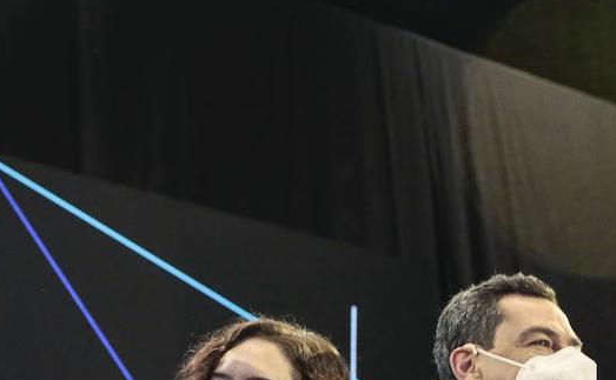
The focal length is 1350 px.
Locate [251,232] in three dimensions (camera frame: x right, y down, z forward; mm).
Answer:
(-219, 164, 5211)

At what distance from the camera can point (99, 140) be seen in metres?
5.10

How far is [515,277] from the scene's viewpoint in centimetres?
294

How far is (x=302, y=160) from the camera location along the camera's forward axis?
5754 mm

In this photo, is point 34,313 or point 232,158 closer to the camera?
point 34,313

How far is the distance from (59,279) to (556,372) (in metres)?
2.27

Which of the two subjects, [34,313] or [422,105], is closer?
[34,313]

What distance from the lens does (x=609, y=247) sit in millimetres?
6704

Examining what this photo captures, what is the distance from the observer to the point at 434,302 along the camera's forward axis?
223 inches

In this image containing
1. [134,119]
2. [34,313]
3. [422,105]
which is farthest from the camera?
[422,105]

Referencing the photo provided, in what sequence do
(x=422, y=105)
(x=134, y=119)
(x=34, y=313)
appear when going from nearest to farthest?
1. (x=34, y=313)
2. (x=134, y=119)
3. (x=422, y=105)

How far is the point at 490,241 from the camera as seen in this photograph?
621 centimetres

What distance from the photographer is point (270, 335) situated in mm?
2453

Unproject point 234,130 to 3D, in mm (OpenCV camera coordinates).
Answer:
(-303, -247, 5587)

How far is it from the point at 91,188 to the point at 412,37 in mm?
2112

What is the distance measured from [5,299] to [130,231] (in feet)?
2.11

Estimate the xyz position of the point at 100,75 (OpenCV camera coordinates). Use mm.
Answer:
(-798, -439, 5190)

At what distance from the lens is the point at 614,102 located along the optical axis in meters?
7.27

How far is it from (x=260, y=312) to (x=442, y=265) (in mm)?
1318

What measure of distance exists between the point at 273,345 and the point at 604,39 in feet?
17.3

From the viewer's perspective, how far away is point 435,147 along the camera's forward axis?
6258 millimetres

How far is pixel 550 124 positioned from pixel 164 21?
86.4 inches

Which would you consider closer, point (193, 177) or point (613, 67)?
point (193, 177)
